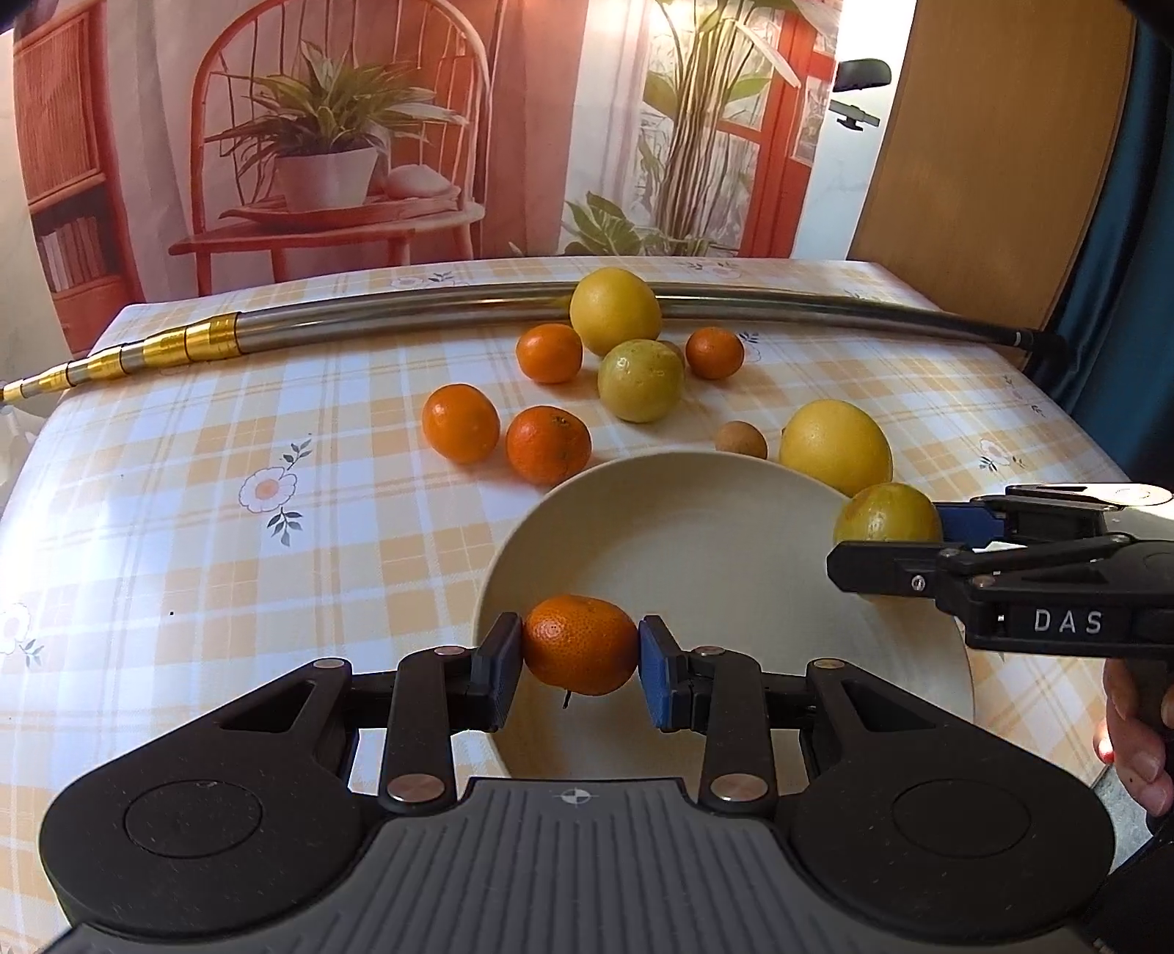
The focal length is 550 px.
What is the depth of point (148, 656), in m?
0.169
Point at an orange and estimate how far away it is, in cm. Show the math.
Location: (580, 643)
Edge pixels: (574, 692), (587, 596)
Size in pixels = √((587 − 574)² + (692 − 596)²) = 97 px
Physical size ≈ 2.6 cm
Depth = focal length × physical size / size in pixels = 550 × 2.6 / 97 = 14.7 cm
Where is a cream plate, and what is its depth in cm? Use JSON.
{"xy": [719, 544], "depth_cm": 23.9}
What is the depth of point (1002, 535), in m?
0.176
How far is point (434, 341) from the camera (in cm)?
34.5
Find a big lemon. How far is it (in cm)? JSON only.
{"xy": [833, 442], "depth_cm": 24.3}
